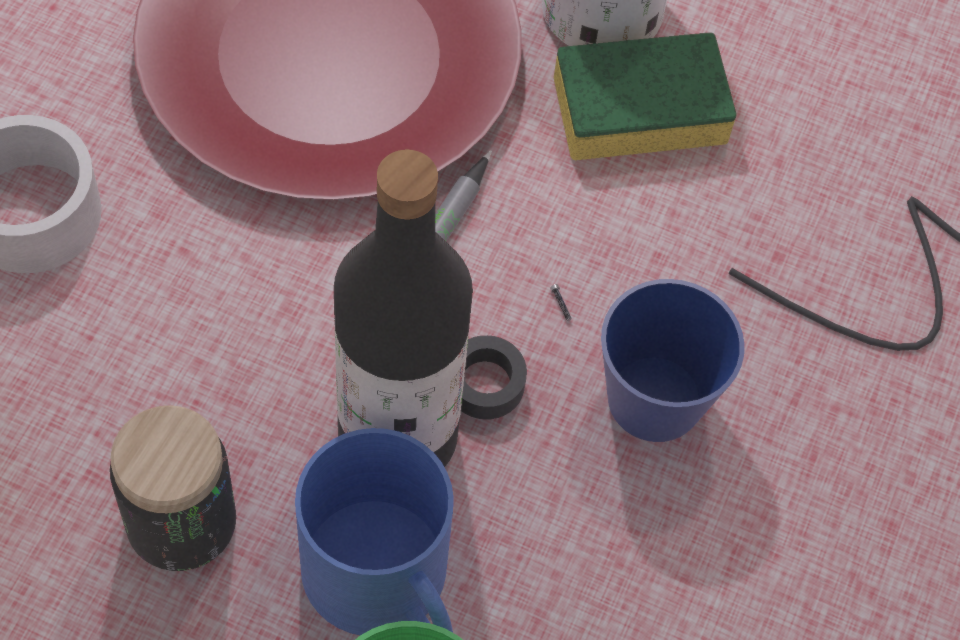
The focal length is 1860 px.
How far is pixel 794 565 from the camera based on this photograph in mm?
1151

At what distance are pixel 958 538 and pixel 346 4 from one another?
22.05 inches

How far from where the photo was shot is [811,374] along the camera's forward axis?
1214mm

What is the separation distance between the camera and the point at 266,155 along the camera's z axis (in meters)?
1.26

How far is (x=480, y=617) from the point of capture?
1124 millimetres

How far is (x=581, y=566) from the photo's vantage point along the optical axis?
3.749 ft

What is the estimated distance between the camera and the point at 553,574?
1139 mm

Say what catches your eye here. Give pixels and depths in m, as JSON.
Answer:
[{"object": "cup", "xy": [668, 356], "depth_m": 1.206}]

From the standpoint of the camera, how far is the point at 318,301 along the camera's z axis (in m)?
1.22

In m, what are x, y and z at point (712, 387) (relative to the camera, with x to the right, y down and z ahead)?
(0.146, 0.042, 1.170)

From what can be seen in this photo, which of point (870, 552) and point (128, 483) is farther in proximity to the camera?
point (870, 552)

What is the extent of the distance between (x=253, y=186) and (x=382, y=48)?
0.16 m

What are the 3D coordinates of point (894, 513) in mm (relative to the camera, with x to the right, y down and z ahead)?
(260, 122, 1171)

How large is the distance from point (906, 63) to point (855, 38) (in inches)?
1.60

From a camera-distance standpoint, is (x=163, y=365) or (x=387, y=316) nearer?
(x=387, y=316)

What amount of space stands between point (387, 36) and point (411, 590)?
0.44 m

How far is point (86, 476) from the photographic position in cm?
115.3
